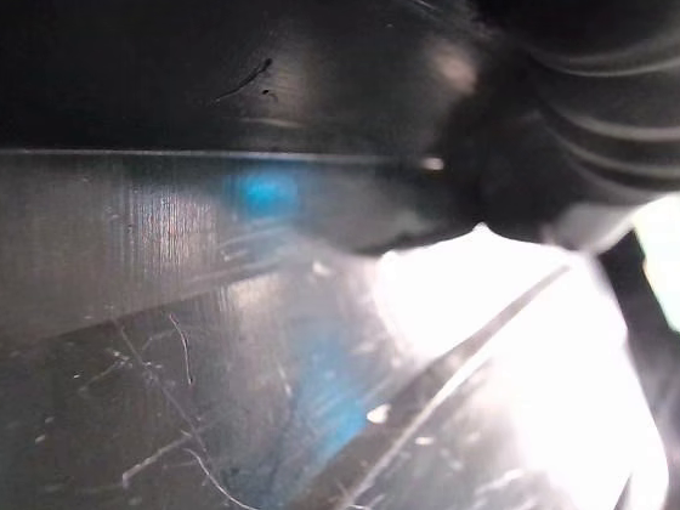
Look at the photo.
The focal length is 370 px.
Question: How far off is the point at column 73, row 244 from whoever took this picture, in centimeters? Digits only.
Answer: 9

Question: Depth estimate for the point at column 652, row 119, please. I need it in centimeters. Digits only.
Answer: 10

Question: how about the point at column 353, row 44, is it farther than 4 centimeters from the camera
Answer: yes

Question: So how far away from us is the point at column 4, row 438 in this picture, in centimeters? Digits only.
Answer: 8

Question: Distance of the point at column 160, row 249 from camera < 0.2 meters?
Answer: yes

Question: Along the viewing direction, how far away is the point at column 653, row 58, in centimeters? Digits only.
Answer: 8

